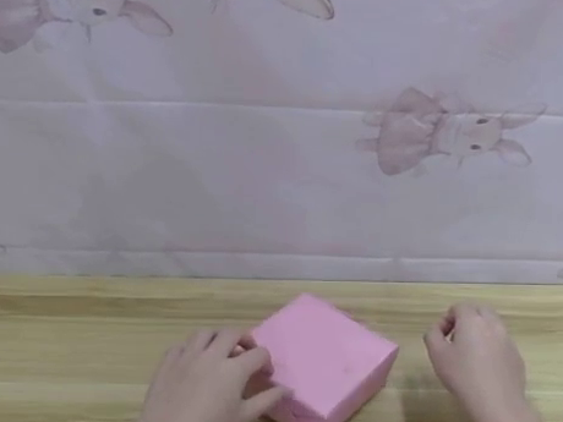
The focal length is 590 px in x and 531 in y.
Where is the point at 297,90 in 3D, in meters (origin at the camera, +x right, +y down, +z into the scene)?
(0.016, -0.131, 0.605)

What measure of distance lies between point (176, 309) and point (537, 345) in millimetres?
419

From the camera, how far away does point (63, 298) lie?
679 millimetres

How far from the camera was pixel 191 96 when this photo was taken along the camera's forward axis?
0.60 metres

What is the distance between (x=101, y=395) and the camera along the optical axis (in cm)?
55.9

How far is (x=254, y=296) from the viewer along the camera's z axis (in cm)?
71.5

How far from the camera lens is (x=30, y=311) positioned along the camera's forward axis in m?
0.66

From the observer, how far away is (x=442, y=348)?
50.0 cm

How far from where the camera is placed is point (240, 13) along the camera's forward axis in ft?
1.82

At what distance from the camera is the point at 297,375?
0.51m

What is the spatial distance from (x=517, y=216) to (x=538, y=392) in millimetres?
227

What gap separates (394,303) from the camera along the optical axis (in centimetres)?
70.2

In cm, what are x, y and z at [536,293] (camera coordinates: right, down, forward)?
(32.0, 11.6, 73.4)

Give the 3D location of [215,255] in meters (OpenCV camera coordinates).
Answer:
(-0.080, 0.060, 0.715)
